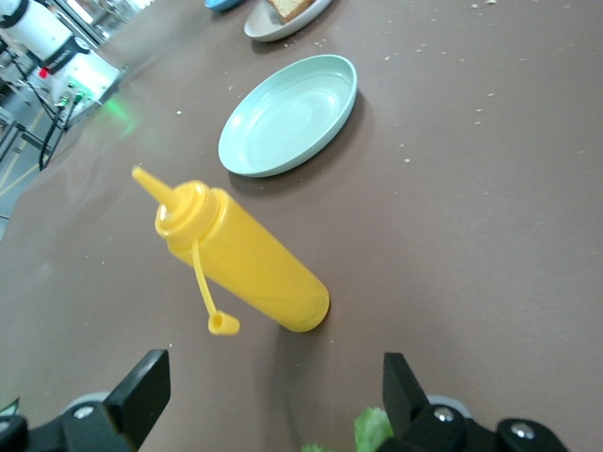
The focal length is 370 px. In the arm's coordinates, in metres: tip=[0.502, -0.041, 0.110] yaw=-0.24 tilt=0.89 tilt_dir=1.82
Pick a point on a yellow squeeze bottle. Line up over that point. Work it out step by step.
Yellow squeeze bottle: at (208, 231)
Where the gripper would land: (372, 402)
Offset right in the image: about -0.034 m
Offset up in the image: about 0.070 m
Image right, in the arm's axes = (cos(yaw), sin(yaw)) = (cos(-0.24), sin(-0.24)) = (0.971, -0.238)
Image up, in the arm's axes = (-sin(yaw), cos(yaw)) = (0.238, 0.971)
Move = offset right * image right + offset up * image up = -0.034 * (0.971, -0.238) + 0.070 * (0.238, 0.971) = (-0.016, 0.076) m
New position = tip + move = (0.502, -0.041) + (-0.016, 0.076) = (0.486, 0.035) m
Distance to move = sqrt((-0.016)^2 + 0.076^2) = 0.078 m
Lined up already (within 0.02 m)? 0.078 >= 0.02, so no
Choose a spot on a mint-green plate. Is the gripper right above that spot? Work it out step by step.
Mint-green plate: at (298, 108)
Where the gripper would land: (372, 402)
Offset right in the image: about -0.054 m
Offset up in the image: about 0.359 m
Image right, in the arm's axes = (cos(yaw), sin(yaw)) = (cos(-0.24), sin(-0.24)) = (0.971, -0.238)
Image up, in the arm's axes = (-sin(yaw), cos(yaw)) = (0.238, 0.971)
Move = offset right * image right + offset up * image up = -0.054 * (0.971, -0.238) + 0.359 * (0.238, 0.971) = (0.033, 0.361) m
New position = tip + move = (0.502, -0.041) + (0.033, 0.361) = (0.535, 0.320) m
Distance to move = sqrt(0.033^2 + 0.361^2) = 0.363 m
Lined up (within 0.02 m)? 0.363 >= 0.02, so no
